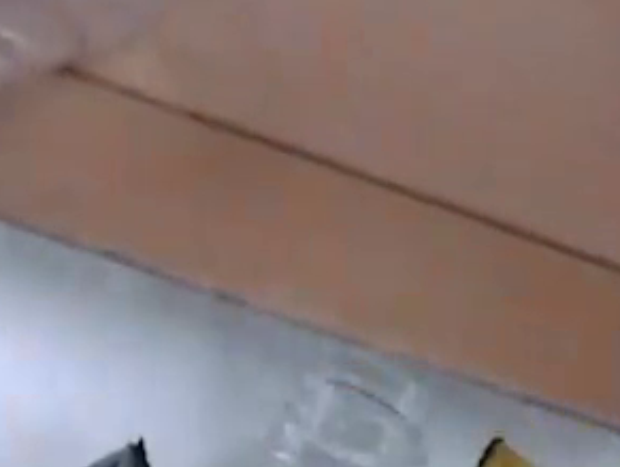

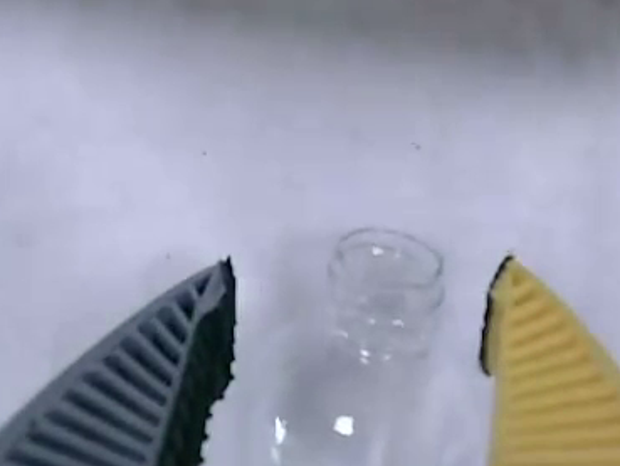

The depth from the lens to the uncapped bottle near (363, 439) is 17 centimeters.
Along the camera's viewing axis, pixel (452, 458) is 17 centimeters out.
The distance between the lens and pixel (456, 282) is 15 centimeters.
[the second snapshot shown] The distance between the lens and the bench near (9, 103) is 13 centimeters.
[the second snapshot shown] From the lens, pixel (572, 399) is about 10 centimeters away.
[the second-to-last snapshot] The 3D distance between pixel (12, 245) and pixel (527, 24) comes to 8 centimeters.
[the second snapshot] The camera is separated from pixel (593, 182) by 14 centimeters.
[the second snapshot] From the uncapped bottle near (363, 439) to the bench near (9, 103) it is 10 centimeters.
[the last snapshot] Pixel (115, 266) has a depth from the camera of 15 centimeters.
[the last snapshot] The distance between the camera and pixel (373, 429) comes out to 17 centimeters.
